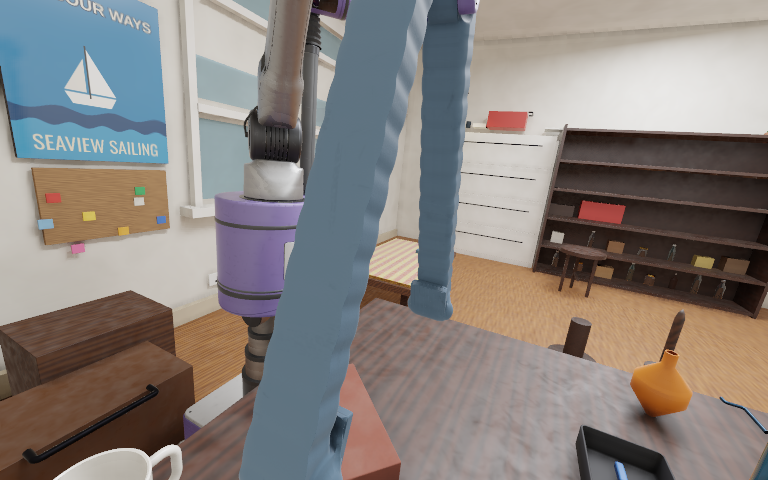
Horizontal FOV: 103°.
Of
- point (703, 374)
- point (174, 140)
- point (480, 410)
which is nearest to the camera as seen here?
point (480, 410)

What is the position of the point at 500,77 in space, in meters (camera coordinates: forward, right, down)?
(4.311, 1.629, -2.273)

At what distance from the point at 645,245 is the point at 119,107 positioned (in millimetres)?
5161

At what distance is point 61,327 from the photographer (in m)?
1.232

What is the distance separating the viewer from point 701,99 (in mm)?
3484

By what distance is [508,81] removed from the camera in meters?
4.277

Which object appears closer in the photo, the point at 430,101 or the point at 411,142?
the point at 430,101

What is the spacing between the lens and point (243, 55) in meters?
2.213

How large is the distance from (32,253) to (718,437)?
2.437 m

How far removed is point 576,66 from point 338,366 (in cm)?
505.6

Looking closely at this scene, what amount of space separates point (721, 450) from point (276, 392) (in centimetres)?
80.0

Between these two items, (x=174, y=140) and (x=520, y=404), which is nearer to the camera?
(x=520, y=404)

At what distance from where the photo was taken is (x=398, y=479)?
424 millimetres

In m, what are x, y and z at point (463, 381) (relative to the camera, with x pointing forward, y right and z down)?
(0.642, 0.166, 0.295)

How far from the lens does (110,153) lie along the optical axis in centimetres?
161.0

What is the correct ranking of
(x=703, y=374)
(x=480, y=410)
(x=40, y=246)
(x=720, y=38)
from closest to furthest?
(x=480, y=410)
(x=40, y=246)
(x=703, y=374)
(x=720, y=38)

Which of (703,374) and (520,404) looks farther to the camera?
(703,374)

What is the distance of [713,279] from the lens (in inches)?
141.19

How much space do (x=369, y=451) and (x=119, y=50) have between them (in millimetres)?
2148

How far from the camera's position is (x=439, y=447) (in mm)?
485

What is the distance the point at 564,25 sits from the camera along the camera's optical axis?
3.686 metres

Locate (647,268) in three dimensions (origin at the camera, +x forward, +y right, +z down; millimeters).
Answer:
(3838, 3280, 355)

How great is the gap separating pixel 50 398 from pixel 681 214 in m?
5.335
